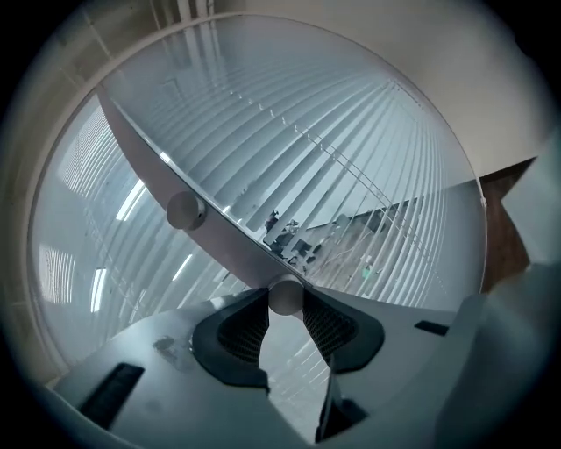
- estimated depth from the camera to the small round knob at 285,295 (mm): 96
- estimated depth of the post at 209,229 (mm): 104
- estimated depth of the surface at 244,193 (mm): 140
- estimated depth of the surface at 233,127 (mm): 146
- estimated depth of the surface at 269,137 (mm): 152
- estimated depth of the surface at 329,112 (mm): 176
